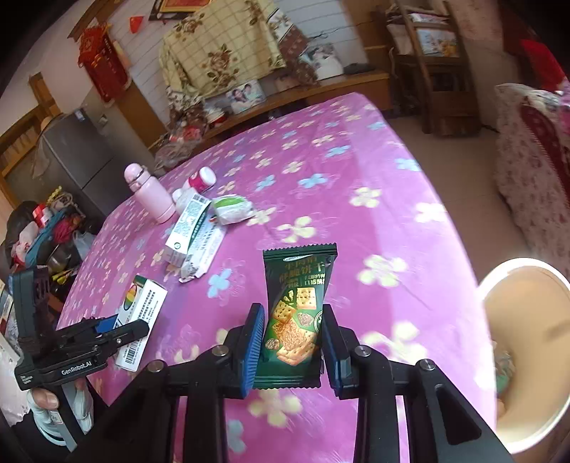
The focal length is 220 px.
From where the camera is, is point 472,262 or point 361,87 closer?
point 472,262

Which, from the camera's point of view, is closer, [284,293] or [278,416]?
[284,293]

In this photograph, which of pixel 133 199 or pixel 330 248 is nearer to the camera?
pixel 330 248

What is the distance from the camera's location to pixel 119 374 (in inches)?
9.06

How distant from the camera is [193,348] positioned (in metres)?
0.213

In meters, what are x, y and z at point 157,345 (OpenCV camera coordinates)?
(-0.177, 0.127, 0.238)

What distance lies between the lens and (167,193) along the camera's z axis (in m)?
0.462

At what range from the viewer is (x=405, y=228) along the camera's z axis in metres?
0.202

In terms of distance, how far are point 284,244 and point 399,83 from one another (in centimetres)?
164.2

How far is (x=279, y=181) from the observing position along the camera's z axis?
35.8cm

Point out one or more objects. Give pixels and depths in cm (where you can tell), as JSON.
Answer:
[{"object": "white bin", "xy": [531, 353]}, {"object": "box", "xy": [143, 306], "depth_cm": 18.4}, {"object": "green cracker packet", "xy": [296, 321], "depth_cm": 10.6}]

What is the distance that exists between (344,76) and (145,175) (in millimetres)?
1412

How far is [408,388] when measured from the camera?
60 millimetres

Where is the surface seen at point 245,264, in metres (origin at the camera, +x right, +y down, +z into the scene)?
(-0.052, 0.016, 0.263)

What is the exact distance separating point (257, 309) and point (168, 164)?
5.429 feet

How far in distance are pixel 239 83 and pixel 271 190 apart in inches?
56.51

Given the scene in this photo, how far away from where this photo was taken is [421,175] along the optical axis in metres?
0.240

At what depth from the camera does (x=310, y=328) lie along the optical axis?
0.104 m
